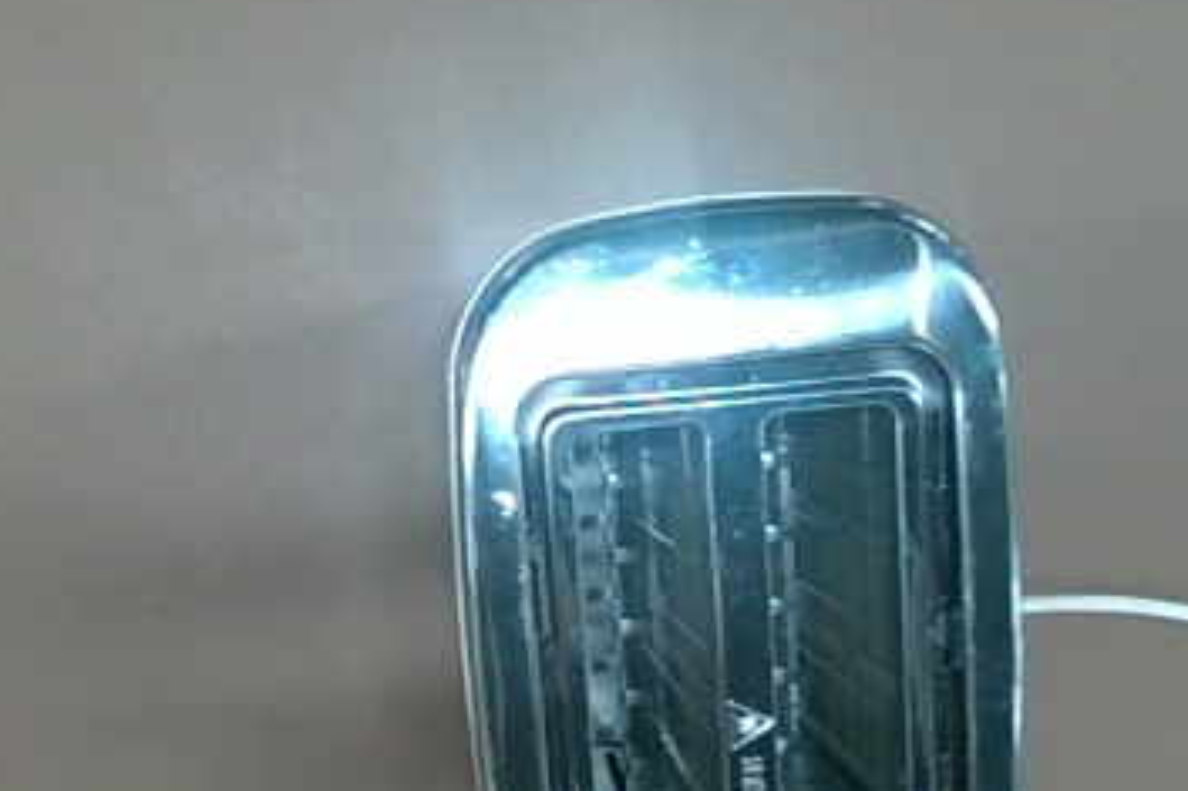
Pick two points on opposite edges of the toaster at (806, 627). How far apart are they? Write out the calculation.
Real size ~ 15.5 cm
Edges: (464, 644), (1019, 618)
Size in pixels = sqrt((1019 - 464)**2 + (644 - 618)**2) = 556 px
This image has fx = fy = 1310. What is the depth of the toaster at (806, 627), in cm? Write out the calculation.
Depth = focal length * real size / size in pixels = 1310 * 15.5 / 556 = 36.5 cm
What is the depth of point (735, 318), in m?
0.35
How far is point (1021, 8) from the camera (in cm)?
51.1
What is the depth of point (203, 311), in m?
0.53
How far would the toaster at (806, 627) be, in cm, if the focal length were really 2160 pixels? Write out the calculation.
Depth = focal length * real size / size in pixels = 2160 * 15.5 / 556 = 60.2 cm
